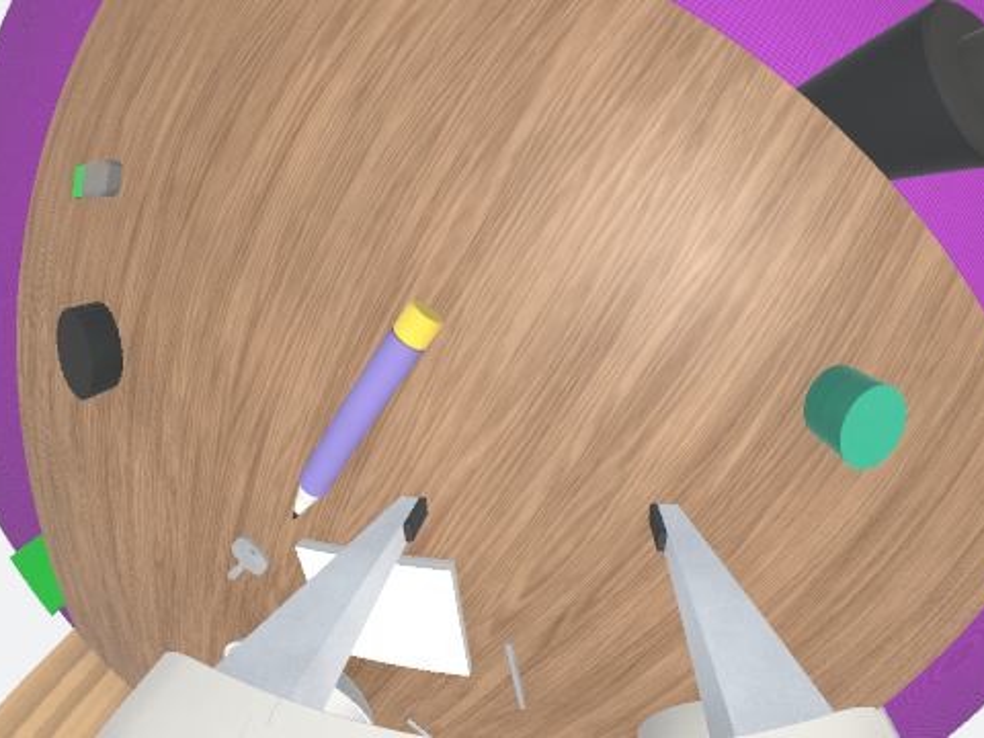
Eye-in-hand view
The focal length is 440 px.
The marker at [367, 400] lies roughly 0.077 m from the fingertips.
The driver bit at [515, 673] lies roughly 0.150 m from the fingertips.
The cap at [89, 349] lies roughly 0.267 m from the fingertips.
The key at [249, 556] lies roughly 0.199 m from the fingertips.
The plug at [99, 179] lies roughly 0.292 m from the fingertips.
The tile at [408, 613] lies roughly 0.122 m from the fingertips.
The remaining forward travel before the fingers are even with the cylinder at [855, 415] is 0.009 m.
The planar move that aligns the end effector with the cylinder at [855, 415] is 0.118 m right and 0.030 m up.
